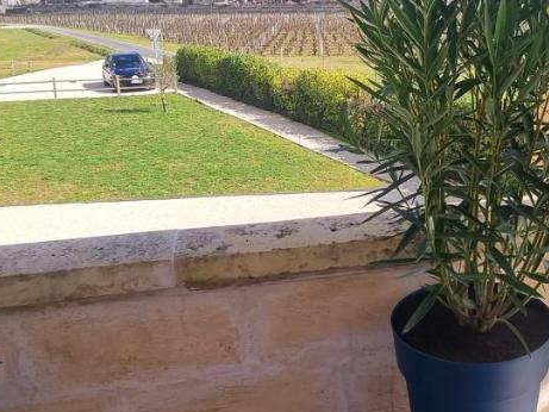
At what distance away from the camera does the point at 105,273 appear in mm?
1624

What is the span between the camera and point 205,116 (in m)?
14.9

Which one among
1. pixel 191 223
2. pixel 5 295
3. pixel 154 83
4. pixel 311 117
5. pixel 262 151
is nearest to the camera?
pixel 5 295

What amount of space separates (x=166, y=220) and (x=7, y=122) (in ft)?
29.4

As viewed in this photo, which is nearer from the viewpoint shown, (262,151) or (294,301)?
(294,301)

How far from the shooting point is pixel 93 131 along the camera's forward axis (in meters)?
13.7

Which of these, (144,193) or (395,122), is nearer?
(395,122)

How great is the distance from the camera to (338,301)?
171 cm

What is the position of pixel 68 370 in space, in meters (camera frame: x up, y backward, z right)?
(-0.39, -1.75, -0.48)

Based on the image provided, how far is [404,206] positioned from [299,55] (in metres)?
26.6

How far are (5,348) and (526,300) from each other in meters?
1.27

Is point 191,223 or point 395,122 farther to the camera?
point 191,223

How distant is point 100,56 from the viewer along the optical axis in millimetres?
33163

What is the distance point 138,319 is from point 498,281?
90 cm

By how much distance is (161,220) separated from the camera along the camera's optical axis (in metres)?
7.66

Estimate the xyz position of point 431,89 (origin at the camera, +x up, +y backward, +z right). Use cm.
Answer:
(24, -120, 32)

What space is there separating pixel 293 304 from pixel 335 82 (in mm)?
10780

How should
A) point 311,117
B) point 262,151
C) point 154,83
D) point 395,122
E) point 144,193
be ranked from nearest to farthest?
point 395,122
point 144,193
point 262,151
point 311,117
point 154,83

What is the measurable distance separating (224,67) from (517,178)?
57.4 feet

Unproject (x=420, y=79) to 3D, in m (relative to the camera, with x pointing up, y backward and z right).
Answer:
(0.26, -1.19, 0.30)

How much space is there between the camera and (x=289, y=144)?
1158 cm

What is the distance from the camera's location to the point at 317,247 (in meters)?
1.63

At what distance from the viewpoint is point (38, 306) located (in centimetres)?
168
